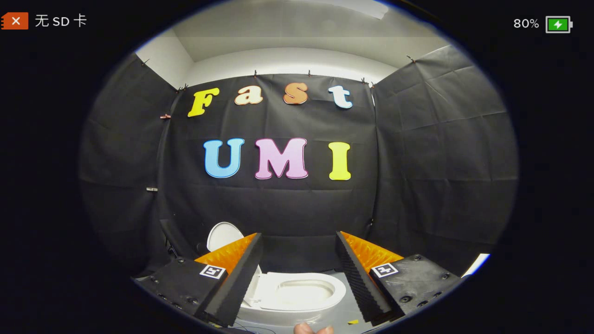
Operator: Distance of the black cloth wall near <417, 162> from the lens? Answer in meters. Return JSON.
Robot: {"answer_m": 0.804}
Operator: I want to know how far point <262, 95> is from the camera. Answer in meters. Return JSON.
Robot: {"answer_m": 1.115}
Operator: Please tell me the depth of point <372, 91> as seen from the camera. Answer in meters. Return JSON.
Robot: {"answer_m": 1.157}
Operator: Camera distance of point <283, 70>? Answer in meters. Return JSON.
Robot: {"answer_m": 1.191}
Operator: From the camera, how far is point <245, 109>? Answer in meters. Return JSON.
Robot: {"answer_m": 1.079}
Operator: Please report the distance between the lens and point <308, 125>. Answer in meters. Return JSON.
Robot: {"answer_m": 1.108}
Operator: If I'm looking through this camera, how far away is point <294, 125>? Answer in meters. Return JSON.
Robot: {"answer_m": 1.099}
